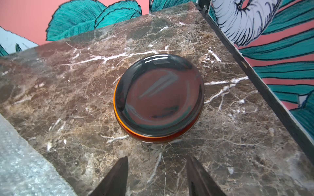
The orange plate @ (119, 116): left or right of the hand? For the orange plate @ (119, 116), it's left.
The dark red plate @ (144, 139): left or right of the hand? For the dark red plate @ (144, 139), it's left.
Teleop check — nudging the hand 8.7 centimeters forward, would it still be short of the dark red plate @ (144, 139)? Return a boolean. False
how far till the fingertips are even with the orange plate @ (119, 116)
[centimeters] I'd say 8.2 centimeters.
